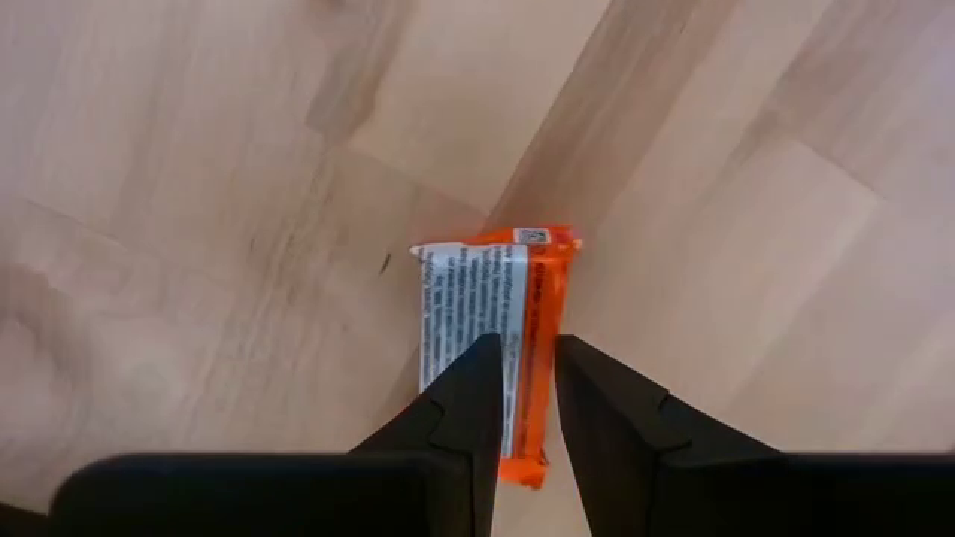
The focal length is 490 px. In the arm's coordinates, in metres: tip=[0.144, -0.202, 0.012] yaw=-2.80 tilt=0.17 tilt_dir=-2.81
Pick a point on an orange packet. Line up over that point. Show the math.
Orange packet: pixel (493, 275)
Going straight down, the gripper lands at: (522, 349)
Gap right in the image ≈ -0.006 m
Gap up in the image ≈ 0.018 m
Image right, in the arm's axes = (cos(yaw), sin(yaw)) = (cos(-2.80), sin(-2.80)) = (-0.942, -0.335)
Image up, in the arm's axes = (-sin(yaw), cos(yaw)) = (0.335, -0.942)
Move = gap right × image right + gap up × image up = -0.006 × (-0.942, -0.335) + 0.018 × (0.335, -0.942) = (0.012, -0.015) m
Goal = tip + move = (0.144, -0.202) + (0.012, -0.015) = (0.156, -0.217) m
Distance to move = √(0.012² + (-0.015)²) = 0.019 m
Already lined up (within 0.02 m)? 0.019 < 0.02, so yes
